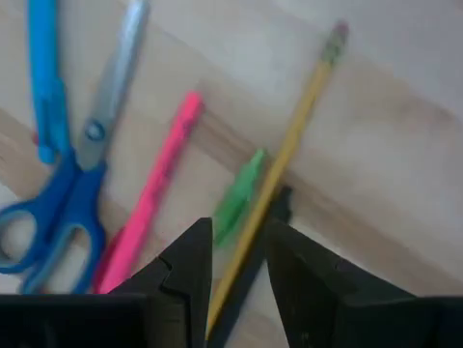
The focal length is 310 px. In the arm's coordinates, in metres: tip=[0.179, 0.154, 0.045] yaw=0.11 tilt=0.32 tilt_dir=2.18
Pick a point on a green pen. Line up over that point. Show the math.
Green pen: pixel (229, 216)
Going straight down, the gripper lands at: (247, 201)
Offset right in the image: about -0.010 m
Offset up in the image: about -0.008 m
Image right, in the arm's axes = (cos(yaw), sin(yaw)) = (cos(0.11), sin(0.11)) = (0.994, 0.110)
Image up, in the arm's axes = (-sin(yaw), cos(yaw)) = (-0.110, 0.994)
Move = offset right * image right + offset up * image up = -0.010 * (0.994, 0.110) + (-0.008) * (-0.110, 0.994) = (-0.009, -0.009) m
Target = tip + move = (0.179, 0.154) + (-0.009, -0.009) = (0.170, 0.145) m
Length of the move = sqrt((-0.009)^2 + (-0.009)^2) = 0.013 m
Lined up before moving (within 0.02 m)? 0.013 < 0.02, so yes
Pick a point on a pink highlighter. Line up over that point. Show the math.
Pink highlighter: pixel (125, 246)
Going straight down, the gripper lands at: (247, 201)
Offset right in the image: about -0.067 m
Offset up in the image: about -0.026 m
Image right, in the arm's axes = (cos(yaw), sin(yaw)) = (cos(0.11), sin(0.11)) = (0.994, 0.110)
Image up, in the arm's axes = (-sin(yaw), cos(yaw)) = (-0.110, 0.994)
Move = offset right * image right + offset up * image up = -0.067 * (0.994, 0.110) + (-0.026) * (-0.110, 0.994) = (-0.064, -0.033) m
Target = tip + move = (0.179, 0.154) + (-0.064, -0.033) = (0.115, 0.121) m
Length of the move = sqrt((-0.064)^2 + (-0.033)^2) = 0.072 m
Lined up before moving (within 0.02 m)? 0.072 >= 0.02, so no
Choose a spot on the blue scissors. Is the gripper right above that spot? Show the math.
Blue scissors: pixel (61, 209)
Going straight down, the gripper lands at: (247, 201)
Offset right in the image: about -0.107 m
Offset up in the image: about -0.007 m
Image right, in the arm's axes = (cos(yaw), sin(yaw)) = (cos(0.11), sin(0.11)) = (0.994, 0.110)
Image up, in the arm's axes = (-sin(yaw), cos(yaw)) = (-0.110, 0.994)
Move = offset right * image right + offset up * image up = -0.107 * (0.994, 0.110) + (-0.007) * (-0.110, 0.994) = (-0.106, -0.019) m
Target = tip + move = (0.179, 0.154) + (-0.106, -0.019) = (0.073, 0.135) m
Length of the move = sqrt((-0.106)^2 + (-0.019)^2) = 0.108 m
Lined up (within 0.02 m)? 0.108 >= 0.02, so no
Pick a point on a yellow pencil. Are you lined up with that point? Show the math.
Yellow pencil: pixel (334, 48)
Going straight down, the gripper lands at: (247, 201)
Offset right in the image: about 0.044 m
Offset up in the image: about 0.080 m
Image right, in the arm's axes = (cos(yaw), sin(yaw)) = (cos(0.11), sin(0.11)) = (0.994, 0.110)
Image up, in the arm's axes = (-sin(yaw), cos(yaw)) = (-0.110, 0.994)
Move = offset right * image right + offset up * image up = 0.044 * (0.994, 0.110) + 0.080 * (-0.110, 0.994) = (0.035, 0.084) m
Target = tip + move = (0.179, 0.154) + (0.035, 0.084) = (0.214, 0.238) m
Length of the move = sqrt(0.035^2 + 0.084^2) = 0.091 m
Lined up (within 0.02 m)? 0.091 >= 0.02, so no
